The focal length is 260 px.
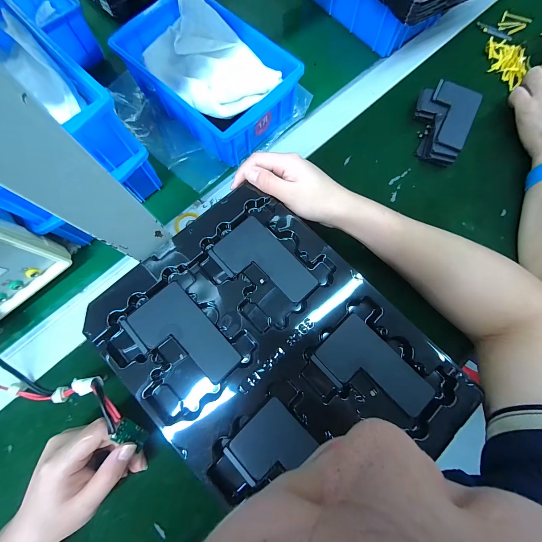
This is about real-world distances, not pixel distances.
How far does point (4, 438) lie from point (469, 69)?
2.390ft

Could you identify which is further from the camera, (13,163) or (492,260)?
(492,260)

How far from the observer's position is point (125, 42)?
1.045ft

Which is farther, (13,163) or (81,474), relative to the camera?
(81,474)

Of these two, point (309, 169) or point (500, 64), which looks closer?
point (309, 169)

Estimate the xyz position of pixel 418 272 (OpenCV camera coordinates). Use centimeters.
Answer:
(14.6, 0.2, 25.0)

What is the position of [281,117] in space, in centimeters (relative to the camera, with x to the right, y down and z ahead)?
(1.3, -20.1, 34.0)

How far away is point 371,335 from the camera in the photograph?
0.751 ft

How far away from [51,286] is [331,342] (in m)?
0.317

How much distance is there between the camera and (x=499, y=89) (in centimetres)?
36.0

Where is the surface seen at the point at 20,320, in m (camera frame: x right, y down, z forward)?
(-0.282, 0.056, 0.294)

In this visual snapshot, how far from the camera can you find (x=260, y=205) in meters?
0.266

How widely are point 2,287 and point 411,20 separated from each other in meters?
0.545

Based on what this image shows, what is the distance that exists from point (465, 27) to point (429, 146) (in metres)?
0.232

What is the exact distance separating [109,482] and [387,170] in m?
0.431

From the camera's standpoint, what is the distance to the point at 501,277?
0.742ft

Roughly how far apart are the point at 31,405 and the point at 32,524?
0.107 metres

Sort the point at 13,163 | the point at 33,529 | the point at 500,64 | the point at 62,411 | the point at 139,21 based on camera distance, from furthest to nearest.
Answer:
the point at 500,64
the point at 139,21
the point at 62,411
the point at 33,529
the point at 13,163

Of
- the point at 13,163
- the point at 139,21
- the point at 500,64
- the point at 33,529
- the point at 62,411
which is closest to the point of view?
the point at 13,163

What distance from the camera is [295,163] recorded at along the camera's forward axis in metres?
0.252

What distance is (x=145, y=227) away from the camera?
21.8cm

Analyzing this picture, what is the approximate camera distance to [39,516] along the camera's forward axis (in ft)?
0.634

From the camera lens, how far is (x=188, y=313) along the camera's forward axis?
0.233 meters
